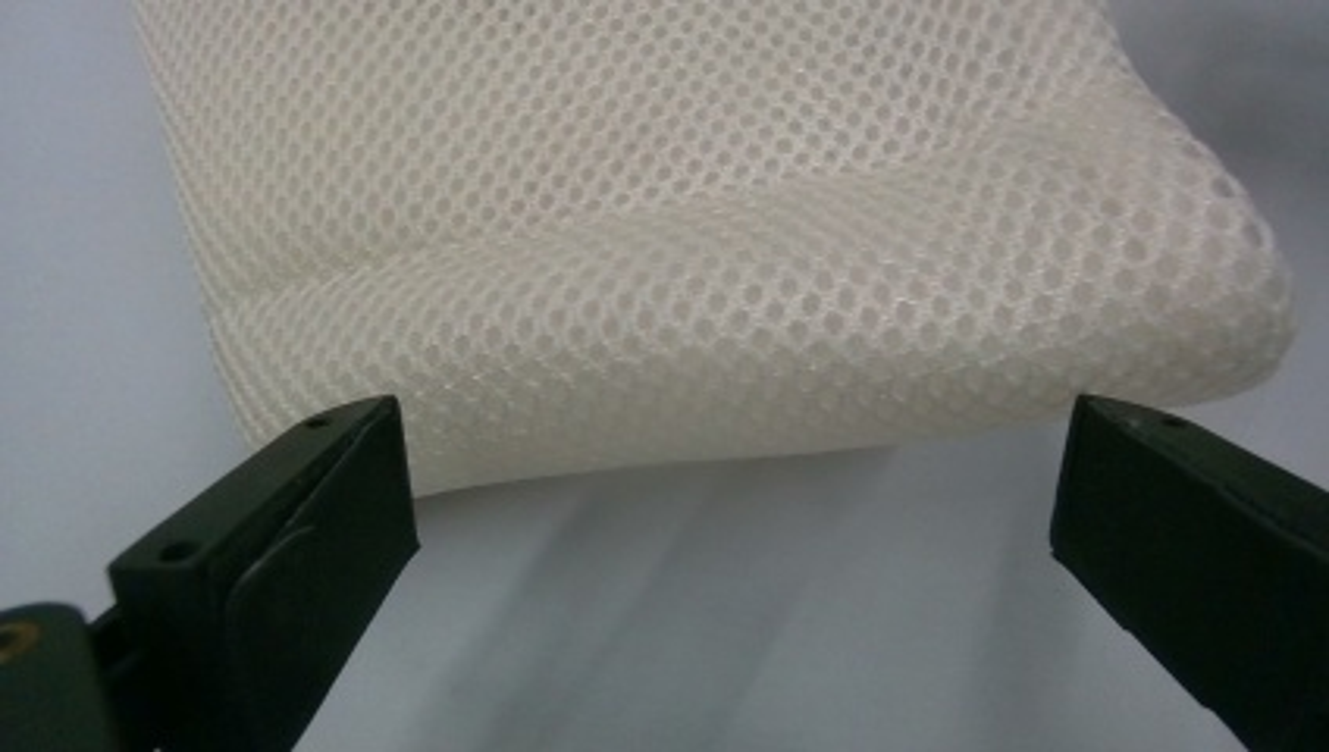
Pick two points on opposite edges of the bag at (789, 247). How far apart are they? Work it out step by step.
Real span ≈ 17.5 cm
Endpoints: (192, 247), (1274, 247)
Span in the image = 1274 - 192 = 1082 px
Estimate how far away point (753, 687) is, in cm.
13.5
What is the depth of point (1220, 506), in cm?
6.6
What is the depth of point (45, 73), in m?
0.20
